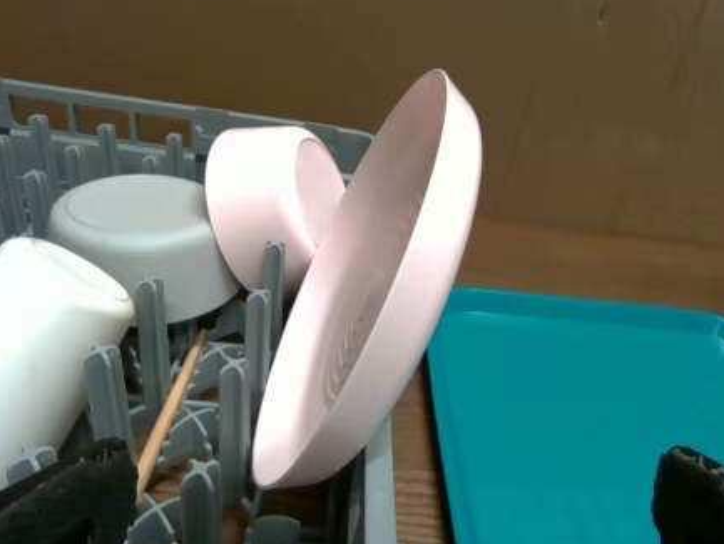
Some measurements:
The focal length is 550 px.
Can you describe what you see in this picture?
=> A grey dish rack holds white and pale pink dishes and a thin wooden stick, with a teal tray beside it on a wooden surface.
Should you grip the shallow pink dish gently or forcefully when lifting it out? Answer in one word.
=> Gently
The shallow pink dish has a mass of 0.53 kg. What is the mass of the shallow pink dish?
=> 0.53 kg
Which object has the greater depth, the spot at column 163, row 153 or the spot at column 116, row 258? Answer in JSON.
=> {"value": "spot at column 163, row 153"}
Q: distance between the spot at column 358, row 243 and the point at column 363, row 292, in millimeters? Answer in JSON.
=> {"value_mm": 34}
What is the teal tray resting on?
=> A wooden surface
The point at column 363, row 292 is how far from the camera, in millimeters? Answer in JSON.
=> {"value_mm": 276}
